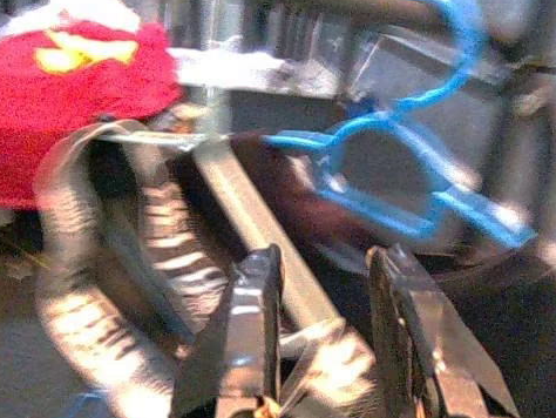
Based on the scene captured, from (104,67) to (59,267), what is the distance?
1071 mm

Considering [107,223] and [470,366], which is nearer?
[470,366]

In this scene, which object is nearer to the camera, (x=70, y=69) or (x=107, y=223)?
(x=107, y=223)

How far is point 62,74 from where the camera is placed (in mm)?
1223

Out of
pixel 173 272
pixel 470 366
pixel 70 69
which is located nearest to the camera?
pixel 470 366

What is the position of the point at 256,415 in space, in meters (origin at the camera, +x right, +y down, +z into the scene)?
(-0.003, 0.028, 0.065)

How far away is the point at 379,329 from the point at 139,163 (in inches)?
8.64

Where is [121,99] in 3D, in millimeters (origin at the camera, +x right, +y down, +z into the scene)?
(-392, -274, 1176)

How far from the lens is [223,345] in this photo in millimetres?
72

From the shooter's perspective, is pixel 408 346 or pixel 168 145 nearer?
pixel 408 346

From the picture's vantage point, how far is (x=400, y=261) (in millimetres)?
93

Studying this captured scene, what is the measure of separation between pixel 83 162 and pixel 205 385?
25.5cm

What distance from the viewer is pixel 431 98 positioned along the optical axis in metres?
0.243

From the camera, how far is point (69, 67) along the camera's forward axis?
1.252 metres

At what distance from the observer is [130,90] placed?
1.242m

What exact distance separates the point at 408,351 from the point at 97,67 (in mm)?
1330

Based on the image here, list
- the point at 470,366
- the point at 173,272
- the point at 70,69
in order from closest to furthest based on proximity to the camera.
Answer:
1. the point at 470,366
2. the point at 173,272
3. the point at 70,69

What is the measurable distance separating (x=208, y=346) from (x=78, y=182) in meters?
0.251

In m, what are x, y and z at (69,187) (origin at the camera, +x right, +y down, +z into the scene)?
(-0.129, -0.013, 0.292)

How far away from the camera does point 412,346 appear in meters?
0.075

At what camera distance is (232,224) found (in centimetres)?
25.5

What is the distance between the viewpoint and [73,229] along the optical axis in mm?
296
